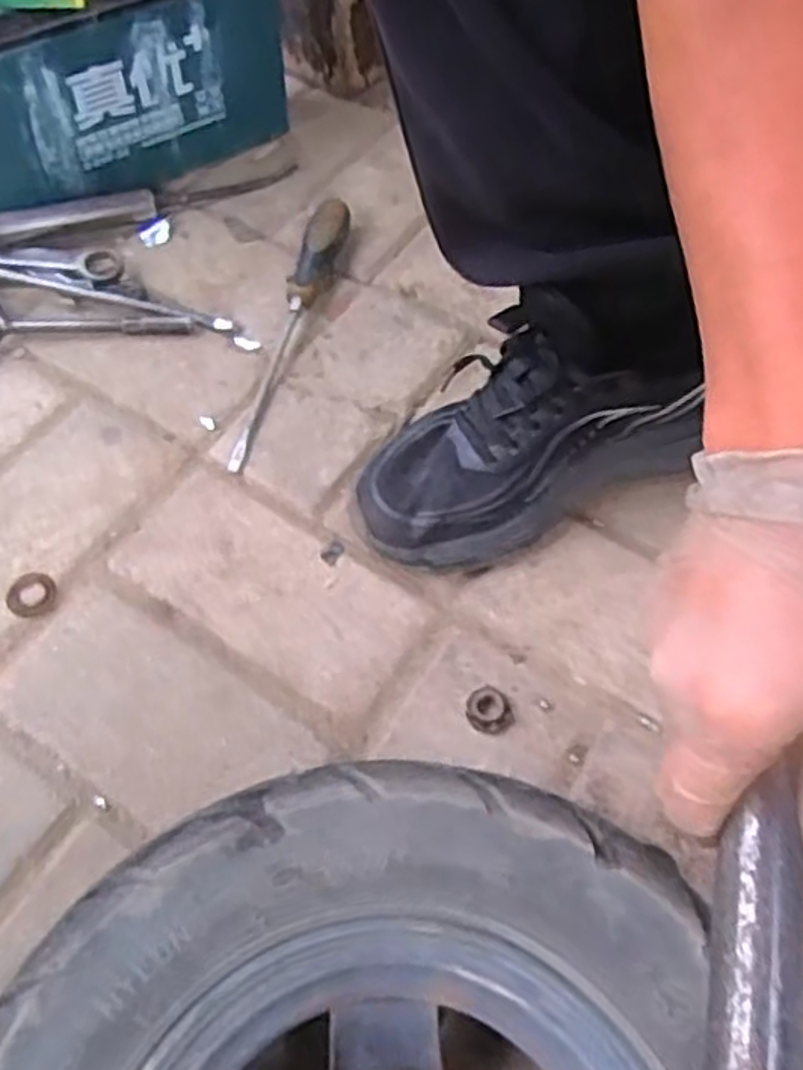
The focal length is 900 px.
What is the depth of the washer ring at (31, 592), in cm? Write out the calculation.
Opposite edges: (5, 595), (58, 595)
Real size across the line of sight ≈ 3.2 cm
Size in the image = 58 − 5 = 53 px
Distance from the camera = focal length × real size ÷ size in the image = 900 × 3.2 ÷ 53 = 54.3 cm
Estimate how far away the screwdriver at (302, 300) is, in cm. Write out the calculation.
Opposite edges: (332, 198), (240, 472)
Real size across the line of sight ≈ 20.9 cm
Size in the image = √((332 − 240)² + (472 − 198)²) = 289 px
Distance from the camera = focal length × real size ÷ size in the image = 900 × 20.9 ÷ 289 = 65.1 cm
